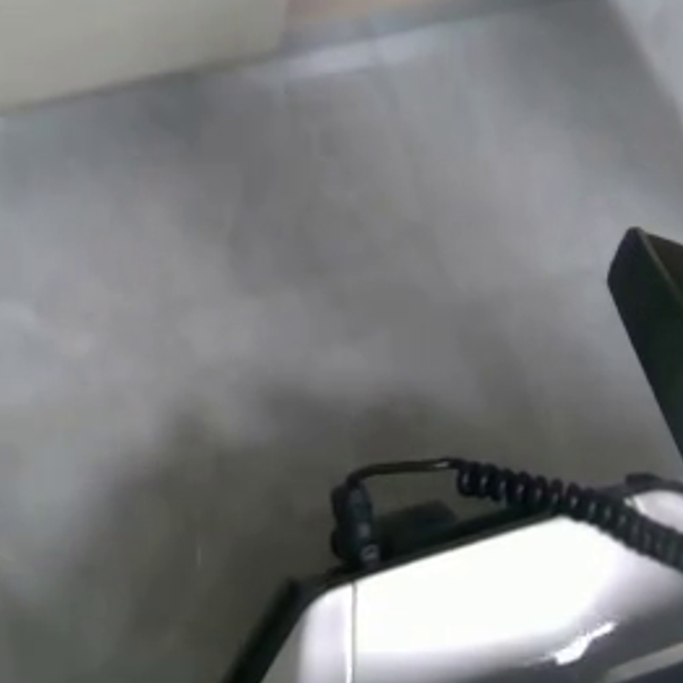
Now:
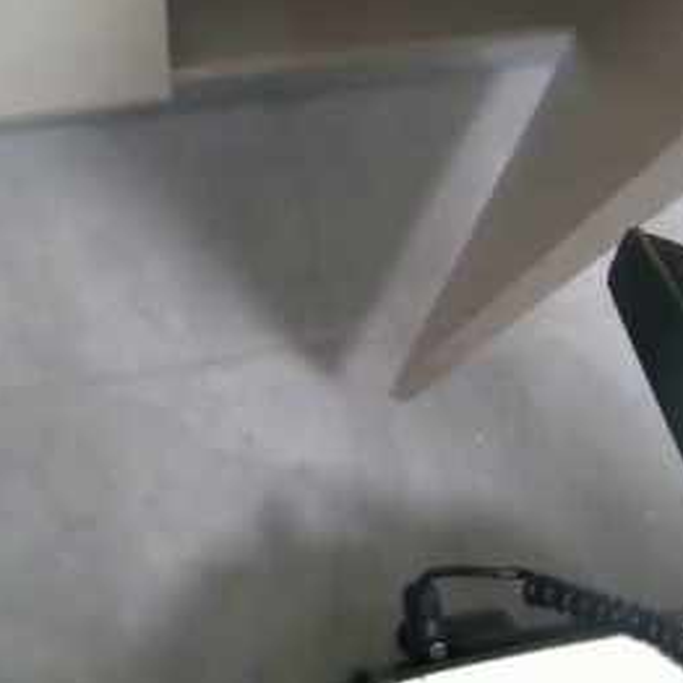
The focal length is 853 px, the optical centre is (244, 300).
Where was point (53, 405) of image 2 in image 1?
[166, 392]
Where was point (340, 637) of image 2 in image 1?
hidden
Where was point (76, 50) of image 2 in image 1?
[189, 6]
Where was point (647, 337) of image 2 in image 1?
on the gripper
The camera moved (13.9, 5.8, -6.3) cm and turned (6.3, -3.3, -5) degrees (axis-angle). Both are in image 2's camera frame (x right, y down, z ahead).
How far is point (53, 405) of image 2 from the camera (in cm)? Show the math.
Match in image 1: (166, 392)
Lens distortion: small
Corrected for the turn = (166, 392) rotated by (-6.3, 3.3, 5) degrees = (202, 483)
Disparity in x = 202 - 53 = 149 px
Pixels from centre = 202 - 244 = -42 px
Depth = (focal length * move right - pixels from centre * move ahead) / disparity = (853 * 13.9 - (-42) * (-6.3)) / 149 = (11856.7 - 264.6) / 149 = 11592.1 / 149 = 77.8 cm
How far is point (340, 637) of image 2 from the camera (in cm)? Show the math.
Match in image 1: hidden, so can't triangulate
Depth: about 73.2 cm
